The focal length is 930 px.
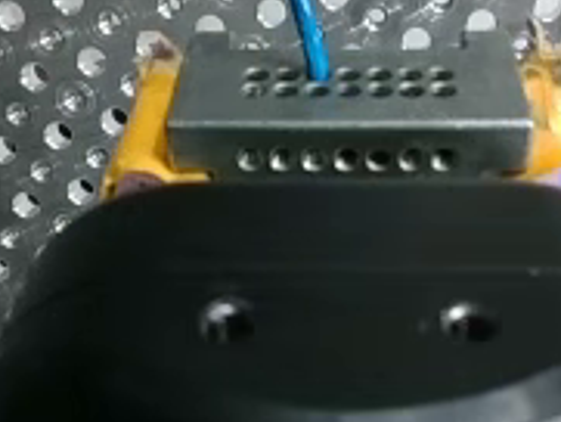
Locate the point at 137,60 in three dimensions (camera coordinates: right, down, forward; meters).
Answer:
(-0.045, -0.048, 0.295)

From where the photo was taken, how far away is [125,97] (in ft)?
0.985

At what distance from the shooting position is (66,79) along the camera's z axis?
0.300 m

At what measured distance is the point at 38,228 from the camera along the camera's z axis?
0.322 metres

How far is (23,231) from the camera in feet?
1.060

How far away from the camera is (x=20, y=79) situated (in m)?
0.302

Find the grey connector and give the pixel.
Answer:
[342,110]

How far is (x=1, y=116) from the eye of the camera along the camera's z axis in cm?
30.8

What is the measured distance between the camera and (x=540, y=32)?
275mm

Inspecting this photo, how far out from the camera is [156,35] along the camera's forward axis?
29.1cm

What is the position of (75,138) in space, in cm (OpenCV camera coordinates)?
(-6.7, -2.4, 30.7)
